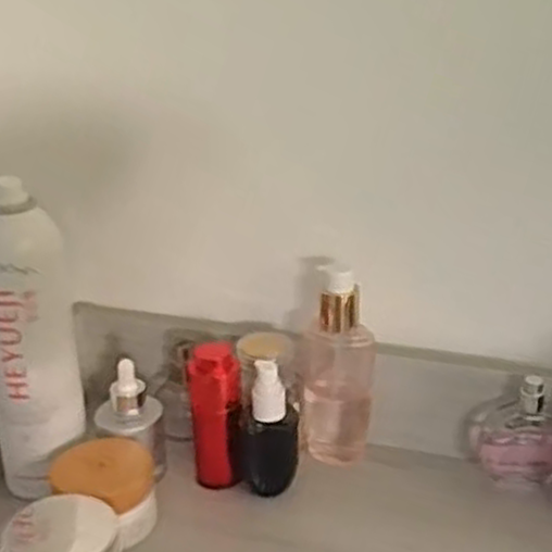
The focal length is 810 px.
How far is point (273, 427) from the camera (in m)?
0.55
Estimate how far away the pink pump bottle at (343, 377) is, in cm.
60.5
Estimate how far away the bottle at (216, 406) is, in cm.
58.7
